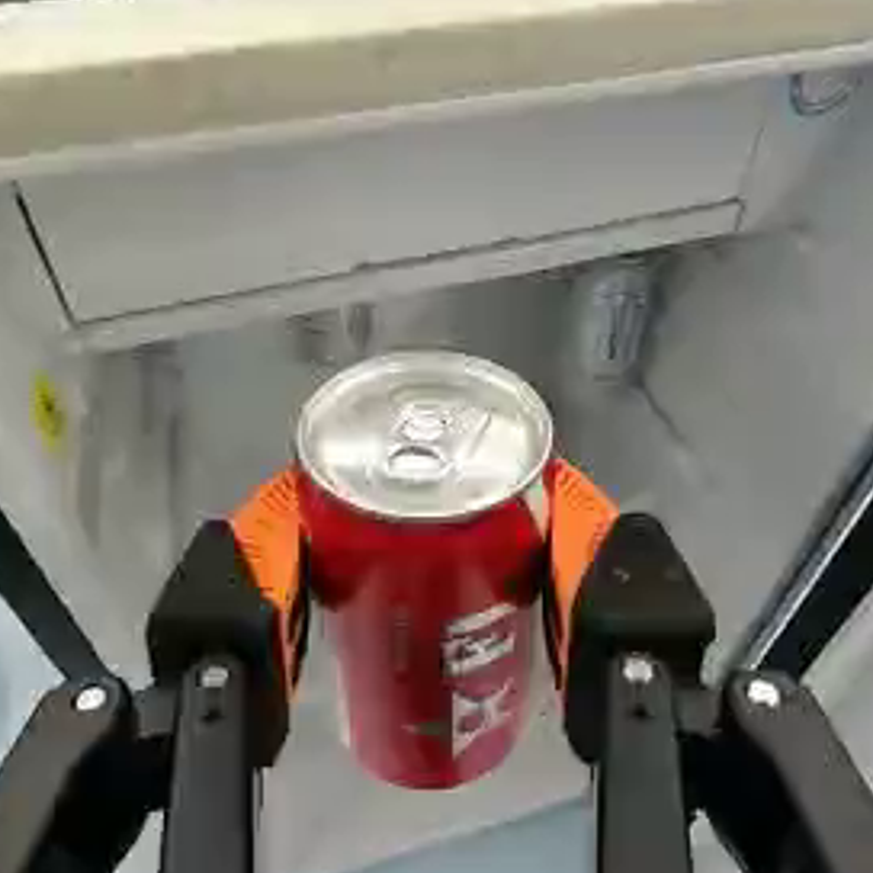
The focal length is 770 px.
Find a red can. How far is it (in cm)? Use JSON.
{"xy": [422, 444], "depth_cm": 16.2}
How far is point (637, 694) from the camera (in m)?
0.122
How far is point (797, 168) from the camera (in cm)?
39.3
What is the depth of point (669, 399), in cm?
61.3
